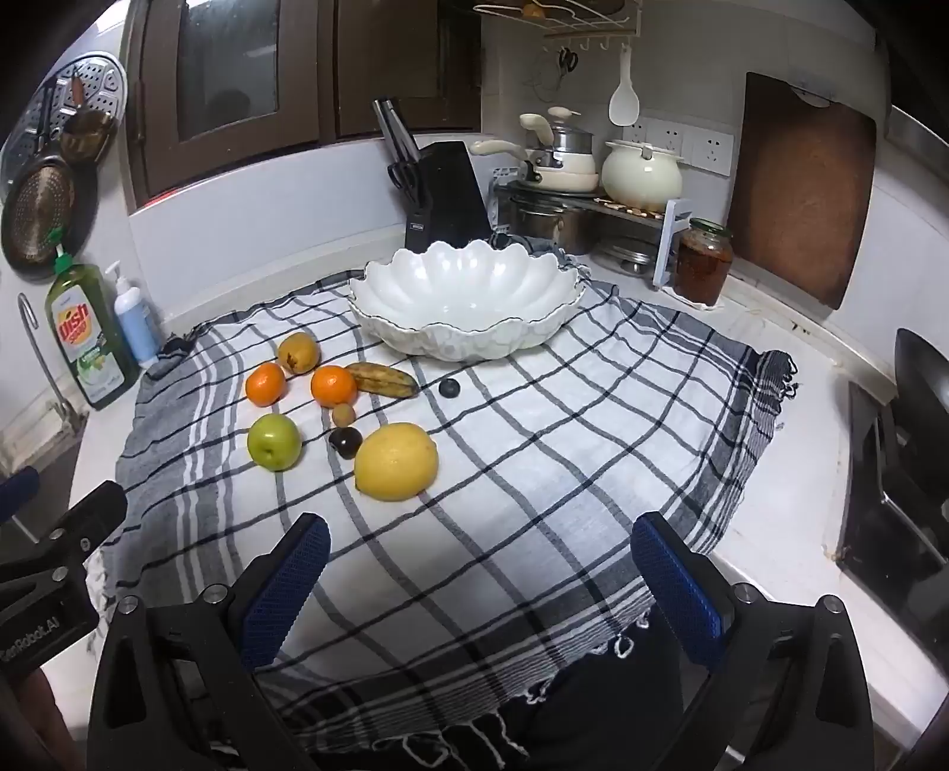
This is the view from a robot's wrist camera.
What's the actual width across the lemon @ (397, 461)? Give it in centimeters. Best guess: 6.0cm.
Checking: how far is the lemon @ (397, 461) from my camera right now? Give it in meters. It's about 0.242m away.
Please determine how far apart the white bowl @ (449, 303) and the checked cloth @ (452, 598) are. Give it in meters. approx 0.392m
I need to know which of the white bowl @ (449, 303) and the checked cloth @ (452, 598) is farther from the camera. The white bowl, by depth.
